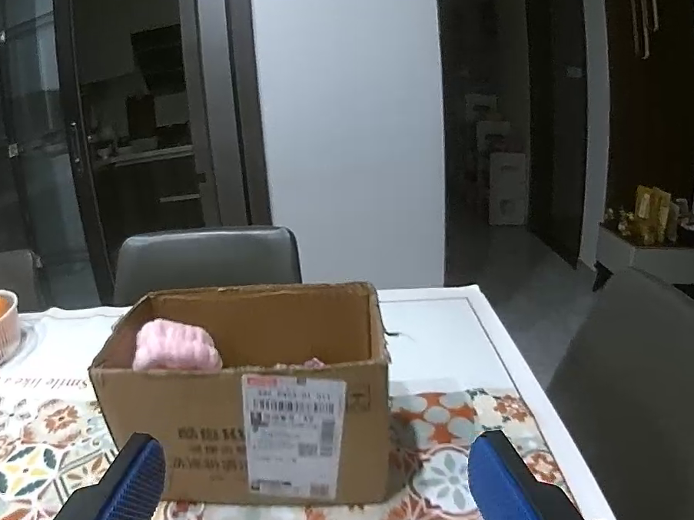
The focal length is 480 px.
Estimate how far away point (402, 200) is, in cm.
151.7
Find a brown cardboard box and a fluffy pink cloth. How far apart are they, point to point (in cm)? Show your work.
Brown cardboard box: pixel (259, 329), depth: about 46.9 cm
Fluffy pink cloth: pixel (164, 342), depth: about 40.3 cm
Gap in the image plane: about 7.8 cm
Depth gap = 46.9 - 40.3 = 6.6 cm
Distance = sqrt(gap in the image plane^2 + depth gap^2) = sqrt(7.8^2 + 6.6^2) = 10.2 cm
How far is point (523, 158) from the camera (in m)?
3.207
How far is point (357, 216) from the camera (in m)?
1.550
